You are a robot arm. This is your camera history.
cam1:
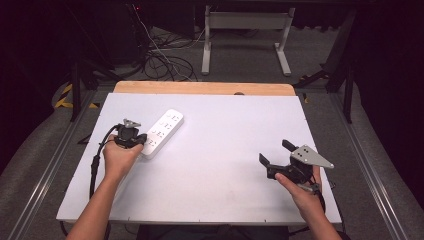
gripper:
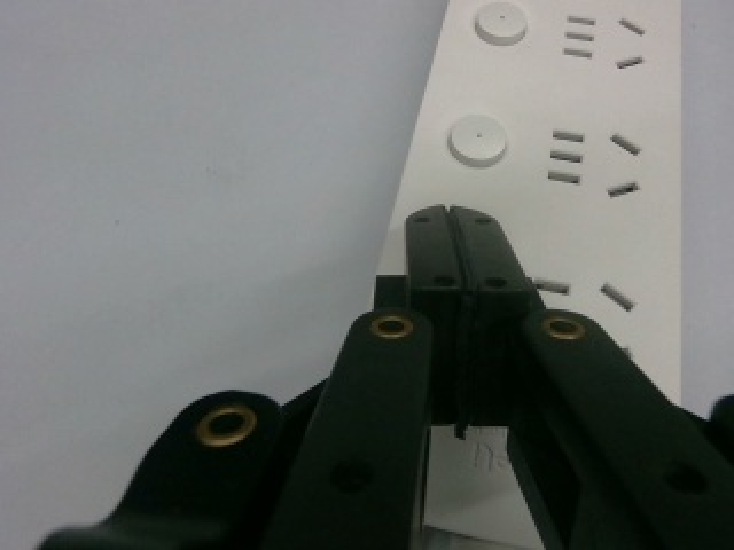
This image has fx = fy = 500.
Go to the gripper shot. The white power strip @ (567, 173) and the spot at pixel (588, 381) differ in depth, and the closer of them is the spot at pixel (588, 381).
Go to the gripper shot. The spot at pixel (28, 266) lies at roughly 16 centimeters from the camera.
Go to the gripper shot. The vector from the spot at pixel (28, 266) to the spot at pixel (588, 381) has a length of 16 centimeters.
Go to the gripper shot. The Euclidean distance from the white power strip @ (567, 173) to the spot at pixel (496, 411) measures 7 centimeters.
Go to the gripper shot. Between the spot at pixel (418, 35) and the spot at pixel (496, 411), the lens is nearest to the spot at pixel (496, 411).
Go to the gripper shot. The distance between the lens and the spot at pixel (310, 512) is 5 centimeters.
